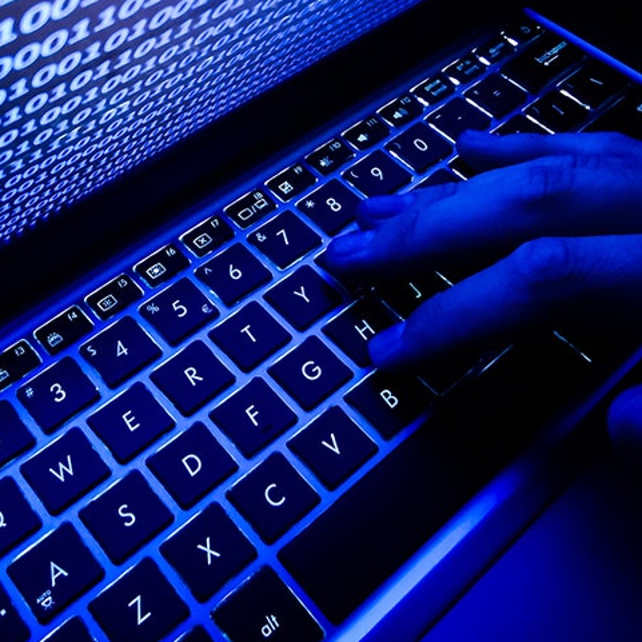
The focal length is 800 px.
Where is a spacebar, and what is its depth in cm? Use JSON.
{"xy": [421, 485], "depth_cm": 18.2}
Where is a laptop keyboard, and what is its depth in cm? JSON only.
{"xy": [218, 413], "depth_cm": 18.9}
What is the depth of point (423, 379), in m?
0.19
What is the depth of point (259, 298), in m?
0.21
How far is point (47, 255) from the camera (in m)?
0.21
